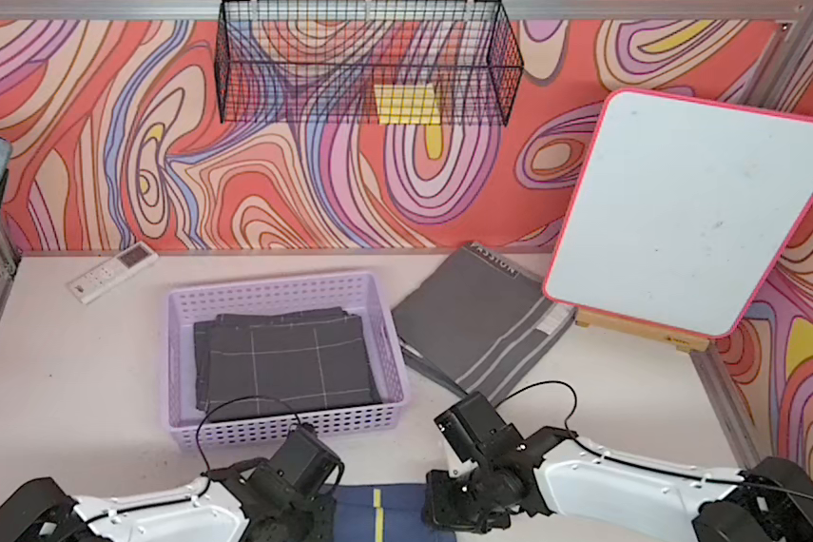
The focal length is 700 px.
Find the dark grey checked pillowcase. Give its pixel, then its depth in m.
(313, 359), 1.050 m
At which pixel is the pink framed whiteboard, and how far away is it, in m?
(706, 234), 0.952 m
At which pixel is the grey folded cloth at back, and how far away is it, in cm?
(475, 304), 113.9 cm
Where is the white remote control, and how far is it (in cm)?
(133, 260), 120.2 cm
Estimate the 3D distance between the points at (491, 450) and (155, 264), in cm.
70.2
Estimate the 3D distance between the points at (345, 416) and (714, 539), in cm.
53.3
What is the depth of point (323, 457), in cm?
72.8
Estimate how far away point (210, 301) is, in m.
1.092
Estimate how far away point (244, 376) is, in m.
1.021
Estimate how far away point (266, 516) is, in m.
0.655
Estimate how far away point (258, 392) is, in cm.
100.4
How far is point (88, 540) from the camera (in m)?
0.487
